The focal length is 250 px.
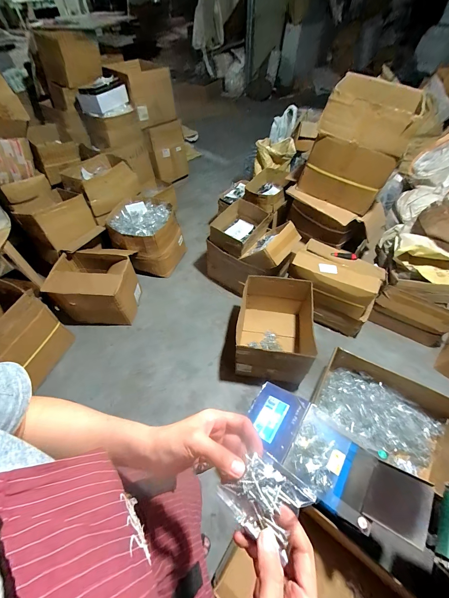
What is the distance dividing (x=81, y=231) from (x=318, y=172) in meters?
1.40

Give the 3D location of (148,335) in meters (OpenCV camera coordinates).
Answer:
(-0.452, 0.216, 1.487)

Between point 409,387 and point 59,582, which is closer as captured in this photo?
point 59,582

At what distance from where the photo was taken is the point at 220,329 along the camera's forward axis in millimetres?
1522

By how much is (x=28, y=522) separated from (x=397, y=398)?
137.4 centimetres

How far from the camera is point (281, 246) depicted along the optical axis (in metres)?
1.35

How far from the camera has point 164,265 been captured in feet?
5.48

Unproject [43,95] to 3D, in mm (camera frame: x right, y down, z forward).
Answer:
(-1122, -1258, 1553)

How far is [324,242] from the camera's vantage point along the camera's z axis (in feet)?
4.99

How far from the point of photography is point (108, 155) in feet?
5.24

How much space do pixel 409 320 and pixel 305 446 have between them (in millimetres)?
1013

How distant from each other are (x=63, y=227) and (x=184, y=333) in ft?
3.14

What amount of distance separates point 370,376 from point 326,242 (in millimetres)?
784

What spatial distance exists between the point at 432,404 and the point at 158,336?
1372 mm

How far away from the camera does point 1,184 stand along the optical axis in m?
1.35

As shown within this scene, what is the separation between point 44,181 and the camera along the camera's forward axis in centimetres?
147.6

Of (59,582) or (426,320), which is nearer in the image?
(59,582)

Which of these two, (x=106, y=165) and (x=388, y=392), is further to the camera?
(x=106, y=165)

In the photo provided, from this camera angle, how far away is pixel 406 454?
1.07m

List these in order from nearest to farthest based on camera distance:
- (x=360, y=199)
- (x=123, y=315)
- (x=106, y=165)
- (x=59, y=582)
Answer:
1. (x=59, y=582)
2. (x=360, y=199)
3. (x=123, y=315)
4. (x=106, y=165)

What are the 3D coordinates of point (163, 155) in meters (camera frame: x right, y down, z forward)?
(-0.480, -1.121, 1.964)

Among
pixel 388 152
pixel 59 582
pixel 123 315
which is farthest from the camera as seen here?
pixel 123 315

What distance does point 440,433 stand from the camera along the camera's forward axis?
1059 mm
